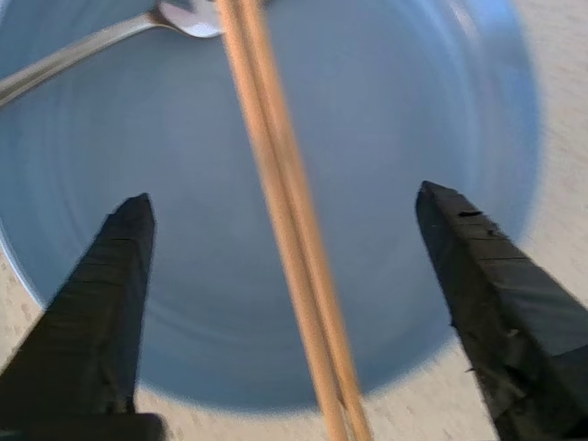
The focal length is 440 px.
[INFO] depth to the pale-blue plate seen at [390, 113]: 18.4 cm
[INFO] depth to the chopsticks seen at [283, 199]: 14.8 cm
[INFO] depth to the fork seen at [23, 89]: 13.4 cm
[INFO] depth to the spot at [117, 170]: 15.9 cm
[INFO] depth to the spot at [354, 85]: 18.3 cm
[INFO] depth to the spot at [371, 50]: 18.3 cm
